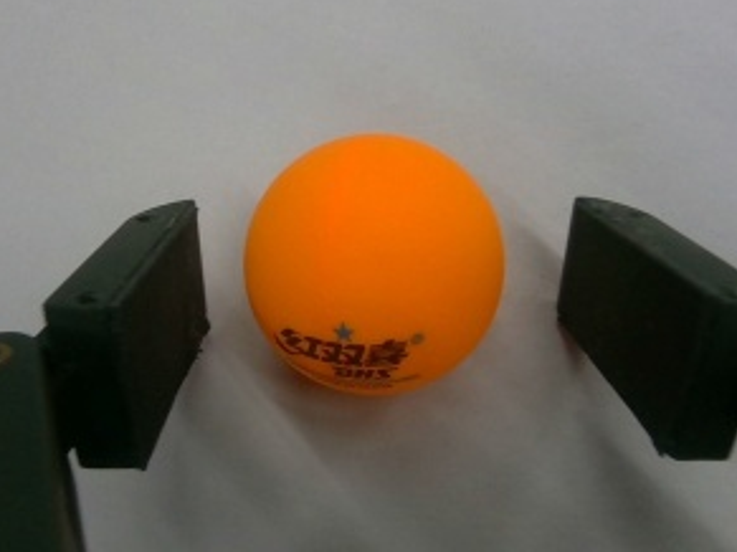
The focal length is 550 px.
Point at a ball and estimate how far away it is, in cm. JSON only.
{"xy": [376, 249], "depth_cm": 7.2}
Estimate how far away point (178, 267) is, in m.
0.081
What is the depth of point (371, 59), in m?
0.126
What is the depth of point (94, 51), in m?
0.133
